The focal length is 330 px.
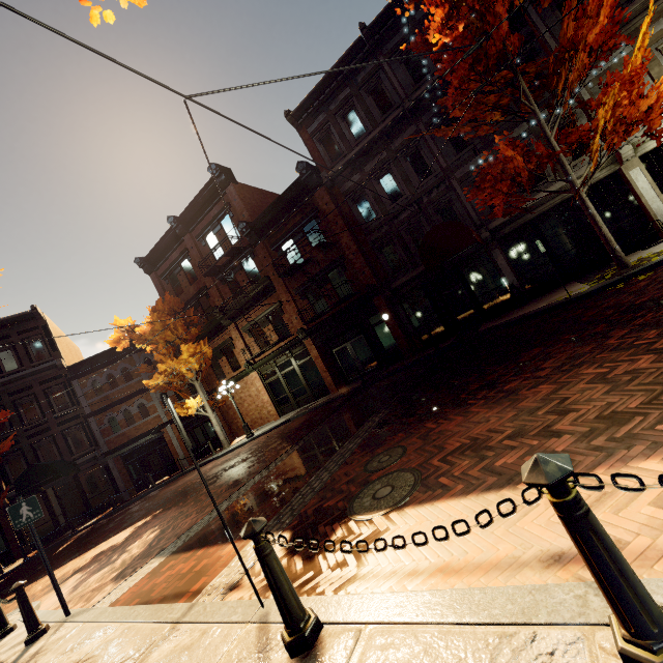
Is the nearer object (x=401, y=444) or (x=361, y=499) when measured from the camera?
(x=361, y=499)

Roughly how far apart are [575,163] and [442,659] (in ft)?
53.5

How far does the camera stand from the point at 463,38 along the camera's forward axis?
29.3ft

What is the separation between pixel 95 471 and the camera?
21688mm

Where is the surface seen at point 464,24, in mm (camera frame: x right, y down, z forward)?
(3580, -8259, 8914)

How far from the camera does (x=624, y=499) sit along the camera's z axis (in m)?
2.26

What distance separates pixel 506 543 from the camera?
2418 millimetres

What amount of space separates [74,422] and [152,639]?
2426 cm

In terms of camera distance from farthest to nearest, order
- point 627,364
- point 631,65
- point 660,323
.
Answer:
1. point 631,65
2. point 660,323
3. point 627,364

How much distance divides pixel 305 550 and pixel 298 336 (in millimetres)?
15694

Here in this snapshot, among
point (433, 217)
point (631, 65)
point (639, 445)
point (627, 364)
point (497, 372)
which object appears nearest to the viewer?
point (639, 445)

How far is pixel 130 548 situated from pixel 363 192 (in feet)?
54.6

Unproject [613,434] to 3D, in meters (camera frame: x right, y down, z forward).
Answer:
(2.55, 0.93, 2.99)

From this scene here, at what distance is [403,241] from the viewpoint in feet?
53.4

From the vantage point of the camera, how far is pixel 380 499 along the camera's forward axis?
4027mm

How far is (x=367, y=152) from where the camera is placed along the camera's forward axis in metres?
16.3

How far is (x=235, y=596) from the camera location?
11.9 feet

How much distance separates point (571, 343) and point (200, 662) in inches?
275

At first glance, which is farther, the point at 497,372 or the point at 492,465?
the point at 497,372

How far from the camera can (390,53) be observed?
1512cm

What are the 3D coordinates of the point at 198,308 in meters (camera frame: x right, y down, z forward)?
(-9.55, -1.67, 23.78)

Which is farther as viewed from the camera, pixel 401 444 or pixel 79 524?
pixel 79 524

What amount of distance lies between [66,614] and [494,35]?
14780mm
